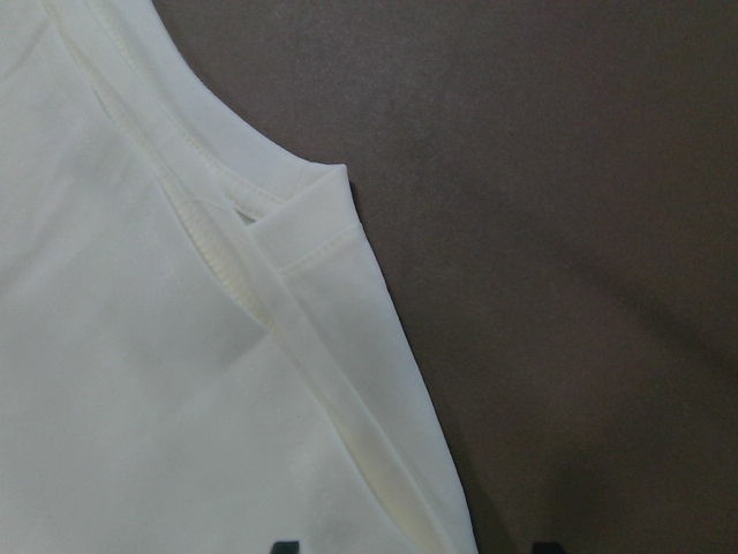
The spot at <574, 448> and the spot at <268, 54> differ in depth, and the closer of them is the spot at <574, 448>.
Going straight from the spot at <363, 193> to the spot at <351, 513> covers 104 mm.
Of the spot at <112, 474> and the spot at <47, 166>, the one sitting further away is the spot at <47, 166>.
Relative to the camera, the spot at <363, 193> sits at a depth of 185 mm.
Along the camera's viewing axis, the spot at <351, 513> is 164 mm out.
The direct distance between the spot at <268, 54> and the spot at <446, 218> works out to 96 mm.
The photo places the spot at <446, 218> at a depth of 177 mm.
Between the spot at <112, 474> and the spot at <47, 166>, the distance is 124 mm.
